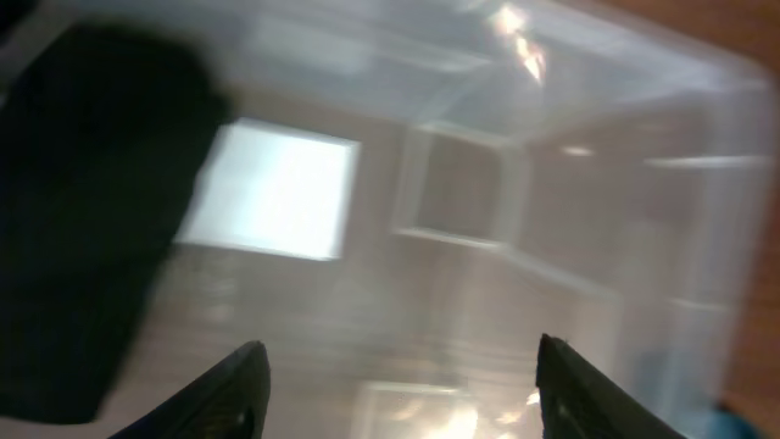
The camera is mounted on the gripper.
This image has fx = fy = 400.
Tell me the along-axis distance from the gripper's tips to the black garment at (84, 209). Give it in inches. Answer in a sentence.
The gripper's remaining advance to be level with the black garment at (84, 209) is 5.0 in.
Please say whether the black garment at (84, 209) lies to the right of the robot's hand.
no
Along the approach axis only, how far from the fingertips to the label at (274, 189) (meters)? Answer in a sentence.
The along-axis distance from the fingertips to the label at (274, 189) works out to 0.155 m.
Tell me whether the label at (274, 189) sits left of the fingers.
yes
